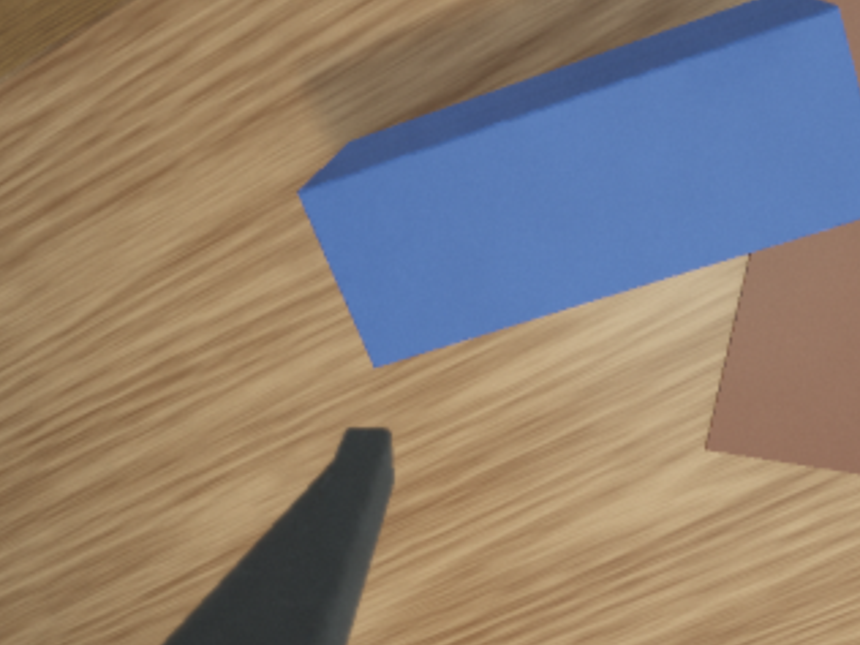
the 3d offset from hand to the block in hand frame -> 0.1 inches to the left, 0.3 inches up, 4.1 inches forward
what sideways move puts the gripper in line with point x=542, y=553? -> 0.6 inches to the left
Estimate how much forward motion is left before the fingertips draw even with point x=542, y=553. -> approx. 6.3 inches
